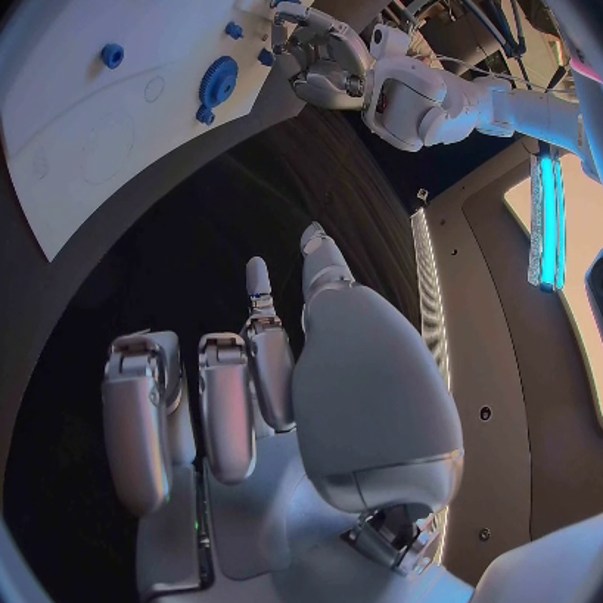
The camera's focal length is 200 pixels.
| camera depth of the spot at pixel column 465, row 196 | 6.4 ft |
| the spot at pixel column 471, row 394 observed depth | 3.2 ft |
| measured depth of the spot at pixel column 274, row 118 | 1.6 ft |
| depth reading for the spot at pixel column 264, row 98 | 1.2 ft |
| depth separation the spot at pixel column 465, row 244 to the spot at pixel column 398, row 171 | 2.9 ft |
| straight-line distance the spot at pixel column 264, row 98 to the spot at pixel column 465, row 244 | 7.3 ft |
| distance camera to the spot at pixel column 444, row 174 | 7.5 ft |
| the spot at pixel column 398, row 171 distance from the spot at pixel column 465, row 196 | 3.3 ft |
